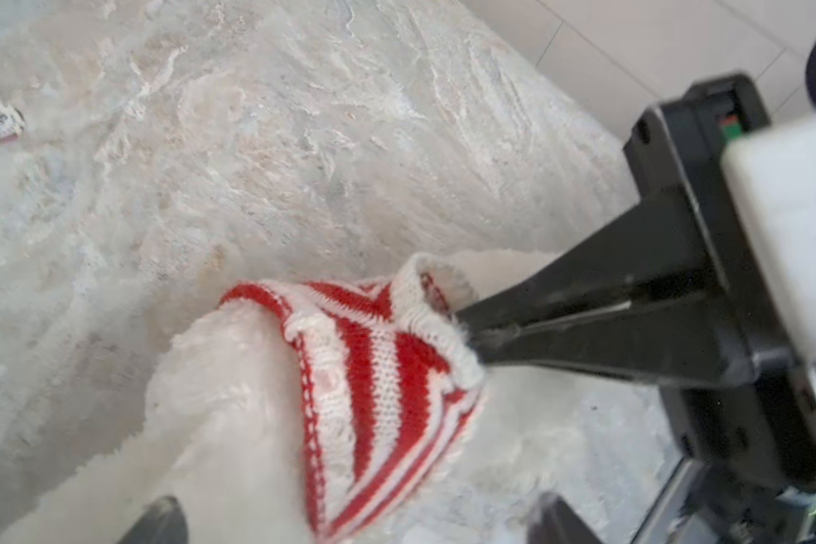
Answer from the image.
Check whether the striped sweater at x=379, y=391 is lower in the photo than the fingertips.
No.
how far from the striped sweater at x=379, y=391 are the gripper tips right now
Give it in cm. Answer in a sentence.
The striped sweater at x=379, y=391 lies roughly 6.4 cm from the fingertips.
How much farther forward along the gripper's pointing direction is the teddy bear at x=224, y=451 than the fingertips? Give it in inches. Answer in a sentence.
Measured along the approach axis, the fingertips are short of the teddy bear at x=224, y=451 by 1.8 in.
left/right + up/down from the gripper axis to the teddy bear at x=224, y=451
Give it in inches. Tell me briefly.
Go 1.3 in to the left and 1.4 in down.
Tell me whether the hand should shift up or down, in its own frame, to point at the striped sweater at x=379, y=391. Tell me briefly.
Shift down.
